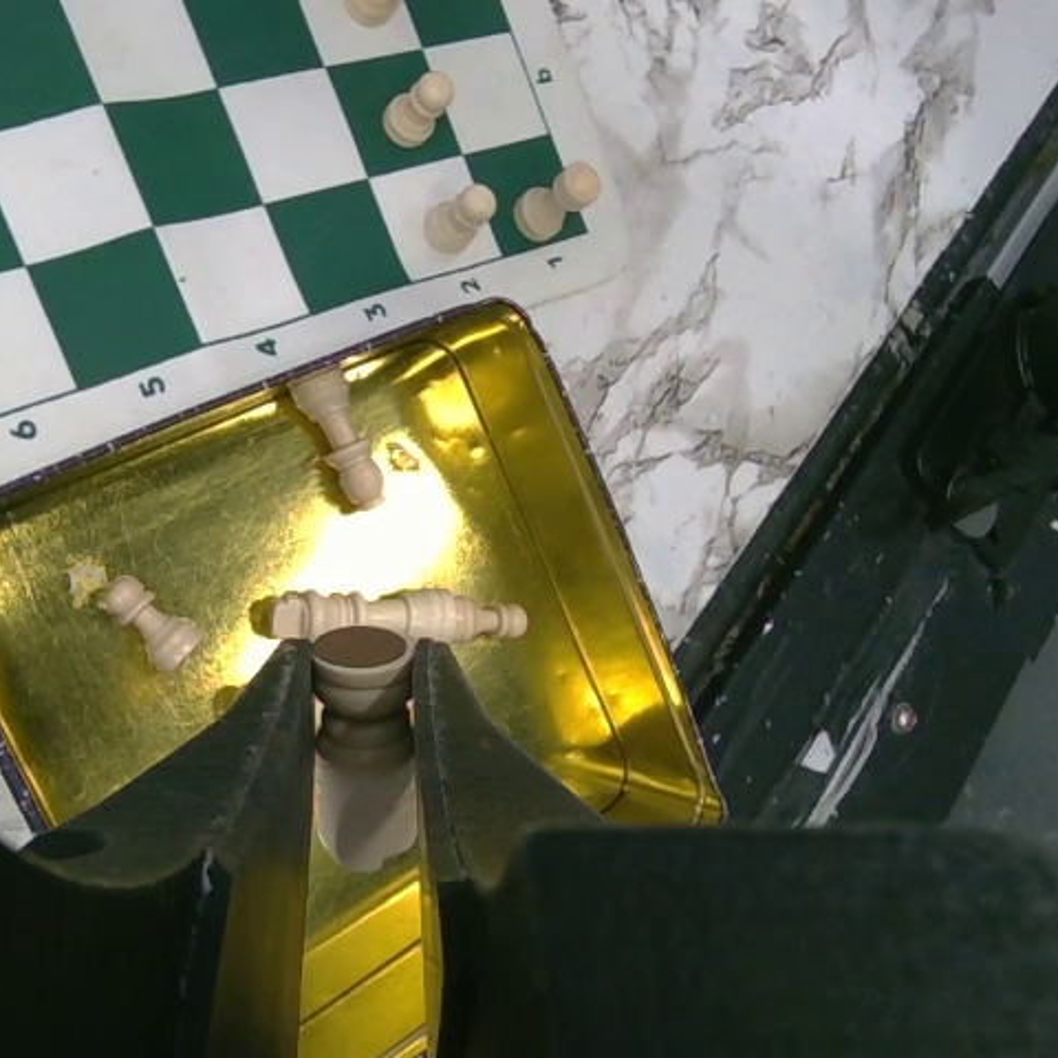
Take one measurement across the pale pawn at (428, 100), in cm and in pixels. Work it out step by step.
Physical size: about 2.7 cm
Endpoints: (390, 139), (449, 80)
Apparent size = sqrt((449 - 390)^2 + (139 - 80)^2) = 83 px
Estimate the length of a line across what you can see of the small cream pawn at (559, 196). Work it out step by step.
Physical size: about 3.2 cm
Endpoints: (520, 231), (591, 169)
Apparent size = sqrt((591 - 520)^2 + (231 - 169)^2) = 94 px
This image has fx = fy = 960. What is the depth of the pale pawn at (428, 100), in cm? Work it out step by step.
Distance from the camera = focal length * physical size / apparent size = 960 * 2.7 / 83 = 31.2 cm
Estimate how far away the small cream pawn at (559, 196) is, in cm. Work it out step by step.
Distance from the camera = focal length * physical size / apparent size = 960 * 3.2 / 94 = 32.7 cm
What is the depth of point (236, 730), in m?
0.104
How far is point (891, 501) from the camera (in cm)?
39.4
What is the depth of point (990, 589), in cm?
41.0
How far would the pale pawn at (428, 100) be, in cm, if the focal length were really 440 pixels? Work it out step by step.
Distance from the camera = focal length * physical size / apparent size = 440 * 2.7 / 83 = 14.3 cm
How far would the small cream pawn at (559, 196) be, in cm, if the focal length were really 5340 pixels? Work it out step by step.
Distance from the camera = focal length * physical size / apparent size = 5340 * 3.2 / 94 = 181.8 cm
